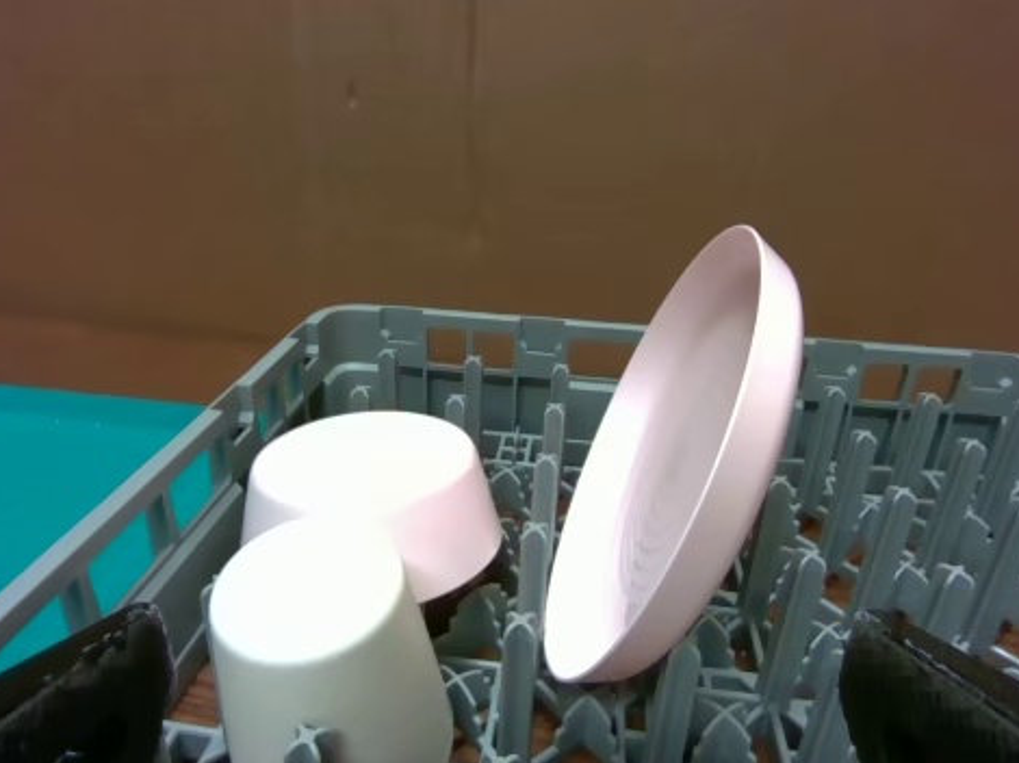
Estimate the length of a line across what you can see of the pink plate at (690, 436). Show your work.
True span ≈ 15.0 cm
Edges: (590, 680), (771, 250)
Span in the image = √((771 − 590)² + (680 − 250)²) = 467 px
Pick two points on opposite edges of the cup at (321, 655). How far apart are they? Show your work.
True span ≈ 6.4 cm
Edges: (216, 670), (431, 640)
Span in the image = √((431 − 216)² + (670 − 640)²) = 217 px
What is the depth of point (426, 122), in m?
0.561
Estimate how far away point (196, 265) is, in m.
0.671
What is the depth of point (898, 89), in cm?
49.1
